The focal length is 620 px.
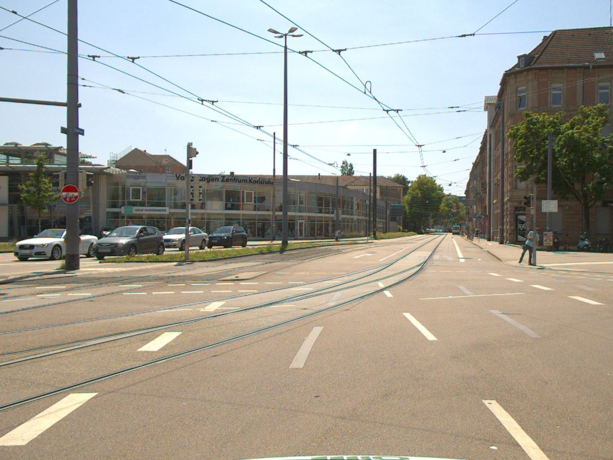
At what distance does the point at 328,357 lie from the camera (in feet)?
23.5

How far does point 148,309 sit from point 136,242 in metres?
17.7

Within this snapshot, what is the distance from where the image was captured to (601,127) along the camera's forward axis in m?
47.2

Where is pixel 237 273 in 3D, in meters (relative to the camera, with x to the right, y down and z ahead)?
(-2.17, 1.32, 19.52)

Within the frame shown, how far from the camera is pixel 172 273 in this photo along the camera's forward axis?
20.7 m

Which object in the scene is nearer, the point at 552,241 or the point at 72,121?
the point at 72,121

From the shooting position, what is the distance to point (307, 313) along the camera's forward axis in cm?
1135

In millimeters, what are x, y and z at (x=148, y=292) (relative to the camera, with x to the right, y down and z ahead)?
(-3717, 1406, 14708)

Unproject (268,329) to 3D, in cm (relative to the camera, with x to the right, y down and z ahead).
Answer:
(-58, 144, 950)

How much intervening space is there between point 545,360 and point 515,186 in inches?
2095

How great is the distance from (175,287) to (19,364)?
29.4ft

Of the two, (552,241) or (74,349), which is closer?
(74,349)

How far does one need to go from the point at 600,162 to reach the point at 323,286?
4003 centimetres

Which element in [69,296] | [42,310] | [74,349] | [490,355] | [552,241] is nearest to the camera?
[490,355]

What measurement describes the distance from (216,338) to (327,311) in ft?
10.7

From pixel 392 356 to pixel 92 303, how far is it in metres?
7.69

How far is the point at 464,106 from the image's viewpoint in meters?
22.1

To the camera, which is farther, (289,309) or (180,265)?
(180,265)

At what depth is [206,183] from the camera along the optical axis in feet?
234

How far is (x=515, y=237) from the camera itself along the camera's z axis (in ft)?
188

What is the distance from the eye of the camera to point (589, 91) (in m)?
54.8

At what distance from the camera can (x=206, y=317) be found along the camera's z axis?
426 inches

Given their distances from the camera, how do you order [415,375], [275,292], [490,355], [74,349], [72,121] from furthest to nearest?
[72,121] → [275,292] → [74,349] → [490,355] → [415,375]
